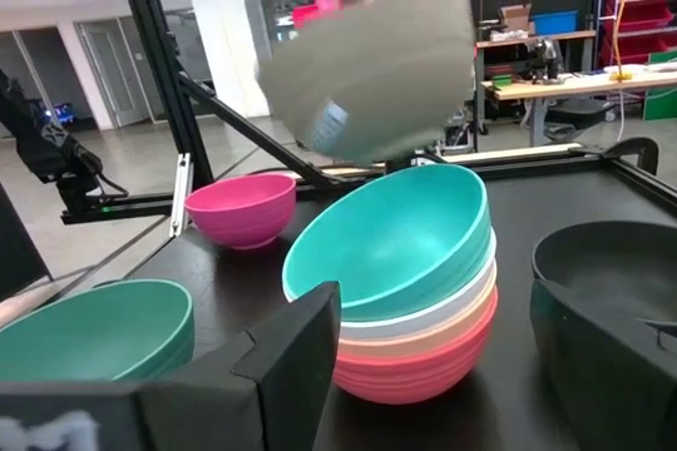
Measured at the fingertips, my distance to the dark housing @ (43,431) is 3.3 inches.
